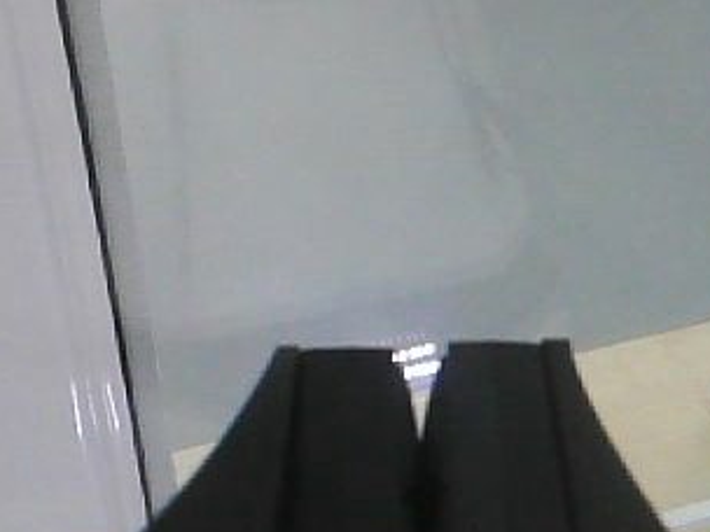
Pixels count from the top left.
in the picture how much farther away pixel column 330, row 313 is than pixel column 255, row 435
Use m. About 0.538 m.
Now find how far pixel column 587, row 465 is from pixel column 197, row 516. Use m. About 0.031 m.
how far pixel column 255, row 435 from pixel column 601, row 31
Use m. About 0.518 m.
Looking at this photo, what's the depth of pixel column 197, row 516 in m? About 0.089 m.
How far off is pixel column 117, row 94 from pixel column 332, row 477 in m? About 0.459 m.
